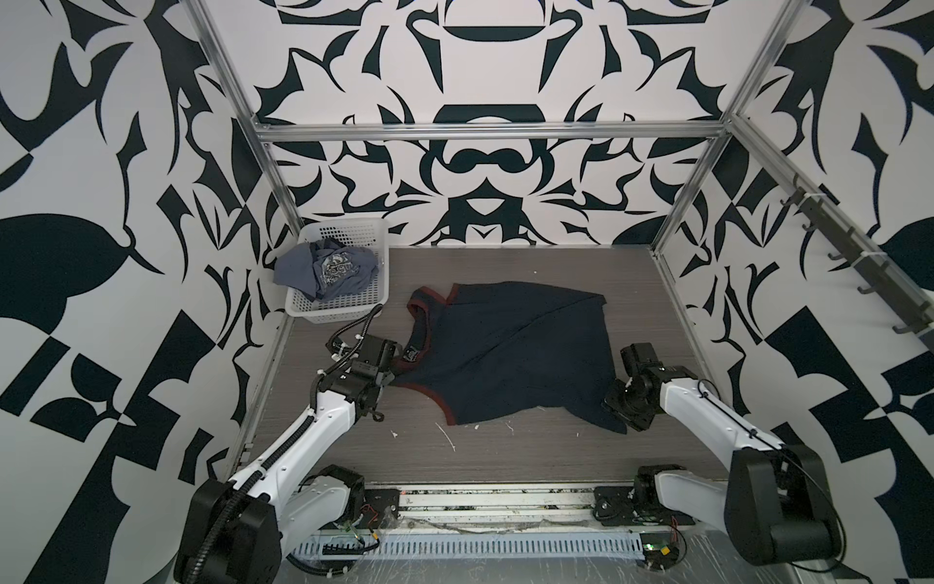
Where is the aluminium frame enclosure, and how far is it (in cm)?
(808, 206), 69.7 cm
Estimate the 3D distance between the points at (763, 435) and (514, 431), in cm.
49.3
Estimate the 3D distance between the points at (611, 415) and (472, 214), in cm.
70.3
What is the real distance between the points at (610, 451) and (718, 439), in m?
0.377
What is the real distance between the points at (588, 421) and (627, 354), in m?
0.213
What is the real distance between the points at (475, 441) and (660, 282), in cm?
76.5
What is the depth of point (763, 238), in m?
0.838
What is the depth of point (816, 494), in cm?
41.4
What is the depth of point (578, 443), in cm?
84.5
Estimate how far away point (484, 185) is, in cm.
110.2
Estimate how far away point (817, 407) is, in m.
0.716
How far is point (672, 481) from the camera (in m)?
0.613
